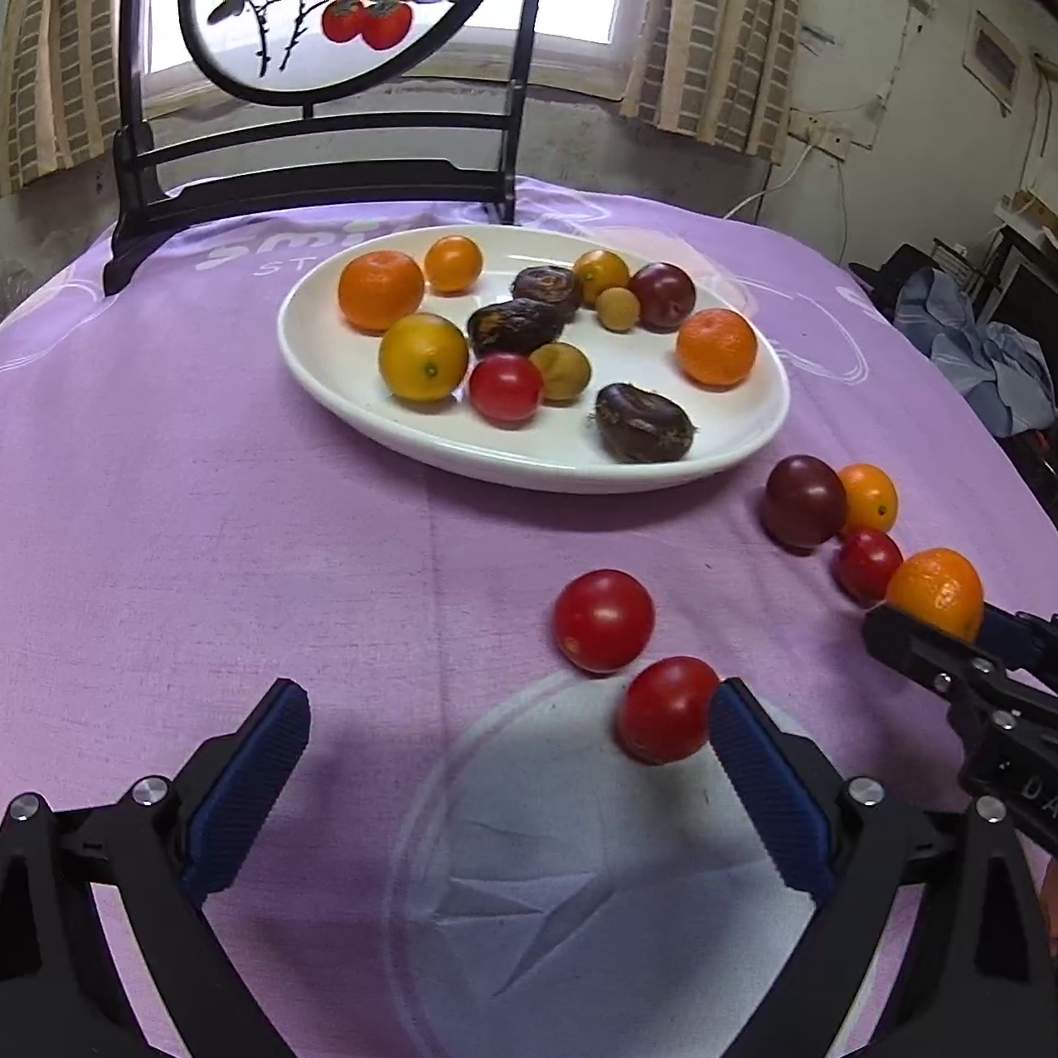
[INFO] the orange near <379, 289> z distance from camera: 224 mm
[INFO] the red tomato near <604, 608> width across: 30 mm
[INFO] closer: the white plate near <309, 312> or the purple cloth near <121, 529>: the purple cloth
